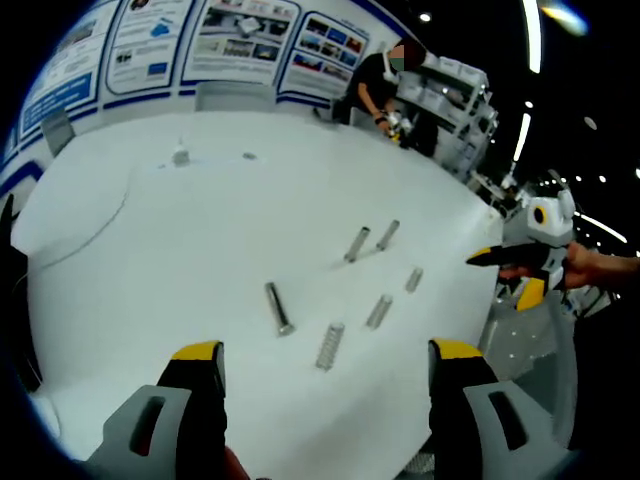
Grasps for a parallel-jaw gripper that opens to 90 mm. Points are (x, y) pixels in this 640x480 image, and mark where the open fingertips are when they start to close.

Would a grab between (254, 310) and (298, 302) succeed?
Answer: Yes

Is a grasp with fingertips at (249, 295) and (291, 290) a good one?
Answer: Yes

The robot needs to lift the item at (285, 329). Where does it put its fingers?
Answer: [[262, 311], [291, 304]]

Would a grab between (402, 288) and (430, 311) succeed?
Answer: No

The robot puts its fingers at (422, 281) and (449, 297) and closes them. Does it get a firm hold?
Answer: No

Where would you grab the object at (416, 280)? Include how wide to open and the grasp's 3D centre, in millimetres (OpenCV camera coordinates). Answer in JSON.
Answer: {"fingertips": [[402, 270], [427, 286]], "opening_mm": 52, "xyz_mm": [146, 54, 315]}

